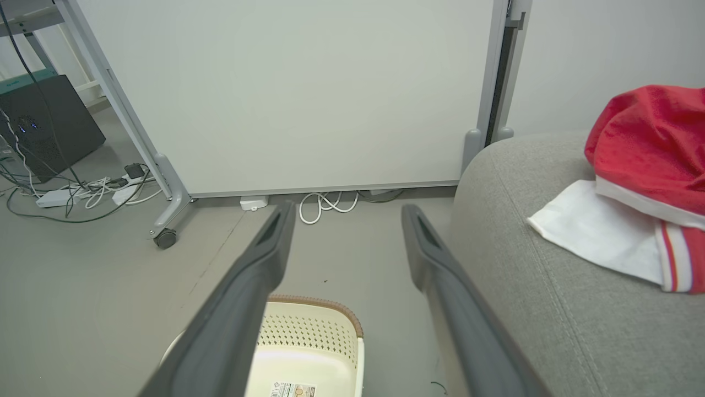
1. Can you tell me which is farther away, the basket seen at (x=308, y=341) or the spot at pixel (x=519, y=376)?
basket seen at (x=308, y=341)
2. is the camera less than 20 in away from the spot at pixel (x=174, y=83)
Reply YES or NO.
NO
3. Is the spot at pixel (x=75, y=111) nearer the camera than the clothing seen at (x=639, y=193) is? Reply YES or NO.
NO
4. How long would a straight line from the spot at pixel (x=420, y=350) to the clothing seen at (x=639, y=193) be (inches)? Digits only.
17.0
5. Guess how far the spot at pixel (x=106, y=245) is from the lens. Measure in inches. Digits only.
34.7
